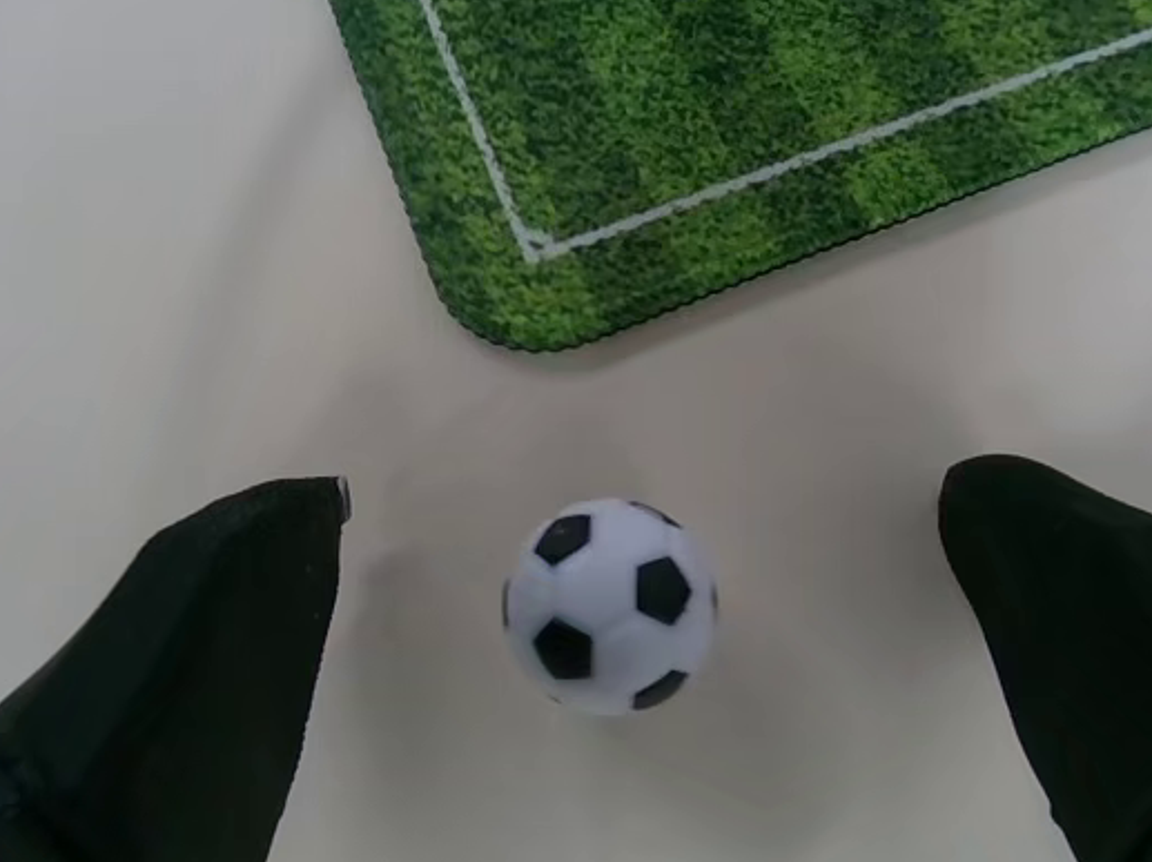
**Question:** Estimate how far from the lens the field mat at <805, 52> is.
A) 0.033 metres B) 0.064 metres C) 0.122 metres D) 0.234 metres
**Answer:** C) 0.122 metres

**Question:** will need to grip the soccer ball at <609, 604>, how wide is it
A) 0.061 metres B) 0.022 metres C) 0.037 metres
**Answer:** B) 0.022 metres

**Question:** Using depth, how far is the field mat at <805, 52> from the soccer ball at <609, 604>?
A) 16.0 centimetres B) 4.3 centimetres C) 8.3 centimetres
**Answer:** C) 8.3 centimetres

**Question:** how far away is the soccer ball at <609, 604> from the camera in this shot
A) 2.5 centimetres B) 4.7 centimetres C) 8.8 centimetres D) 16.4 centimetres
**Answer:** C) 8.8 centimetres

